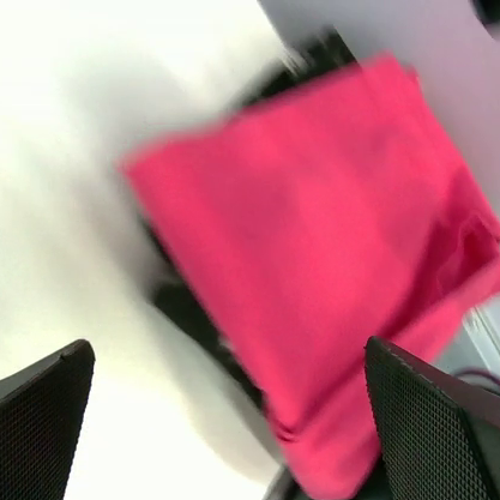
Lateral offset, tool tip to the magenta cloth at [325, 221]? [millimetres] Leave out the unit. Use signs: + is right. 71
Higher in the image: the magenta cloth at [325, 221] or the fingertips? the magenta cloth at [325, 221]
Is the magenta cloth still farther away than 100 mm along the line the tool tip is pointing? yes
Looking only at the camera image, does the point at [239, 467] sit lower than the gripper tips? yes
